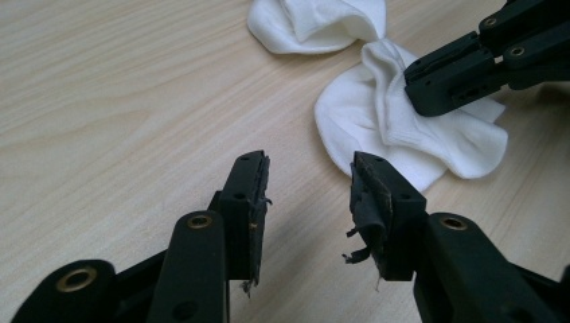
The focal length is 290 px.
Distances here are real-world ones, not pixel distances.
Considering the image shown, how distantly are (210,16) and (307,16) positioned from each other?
0.071 m

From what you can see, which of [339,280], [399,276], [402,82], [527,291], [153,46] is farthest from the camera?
[153,46]

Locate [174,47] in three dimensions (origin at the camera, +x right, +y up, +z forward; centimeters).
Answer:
(-6.9, 7.1, 18.1)

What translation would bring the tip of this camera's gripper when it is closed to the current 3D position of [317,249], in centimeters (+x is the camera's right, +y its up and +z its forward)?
(0.4, -3.0, 1.0)

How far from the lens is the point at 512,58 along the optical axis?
12.6 centimetres

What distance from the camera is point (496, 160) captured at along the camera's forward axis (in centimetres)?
15.1

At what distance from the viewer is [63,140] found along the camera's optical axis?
13.8 centimetres

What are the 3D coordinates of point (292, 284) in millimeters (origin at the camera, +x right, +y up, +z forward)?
(3, -48, 115)

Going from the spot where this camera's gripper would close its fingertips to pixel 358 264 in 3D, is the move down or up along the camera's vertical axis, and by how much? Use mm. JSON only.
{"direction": "down", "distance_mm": 35}

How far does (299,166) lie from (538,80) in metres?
0.114

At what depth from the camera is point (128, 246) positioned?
0.116m

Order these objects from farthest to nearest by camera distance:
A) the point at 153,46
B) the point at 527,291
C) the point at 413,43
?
the point at 413,43
the point at 153,46
the point at 527,291

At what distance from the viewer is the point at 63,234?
11.5 cm

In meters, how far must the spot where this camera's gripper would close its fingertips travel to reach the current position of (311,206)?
0.024

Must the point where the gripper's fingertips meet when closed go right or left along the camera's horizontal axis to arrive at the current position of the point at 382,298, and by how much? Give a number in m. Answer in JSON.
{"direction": "right", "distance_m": 0.029}

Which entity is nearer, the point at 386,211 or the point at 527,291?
the point at 527,291

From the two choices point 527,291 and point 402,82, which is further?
point 402,82

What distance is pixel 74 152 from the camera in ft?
0.442

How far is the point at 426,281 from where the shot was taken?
6.7cm

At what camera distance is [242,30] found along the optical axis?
19.9 centimetres

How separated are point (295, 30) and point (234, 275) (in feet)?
0.515

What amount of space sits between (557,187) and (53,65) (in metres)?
0.285

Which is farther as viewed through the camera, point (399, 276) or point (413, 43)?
point (413, 43)

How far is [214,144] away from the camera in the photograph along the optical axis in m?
0.146

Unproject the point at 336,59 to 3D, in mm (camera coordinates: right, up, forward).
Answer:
(34, 67, 192)

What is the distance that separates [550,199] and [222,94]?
0.601ft

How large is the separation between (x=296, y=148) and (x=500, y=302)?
0.365ft
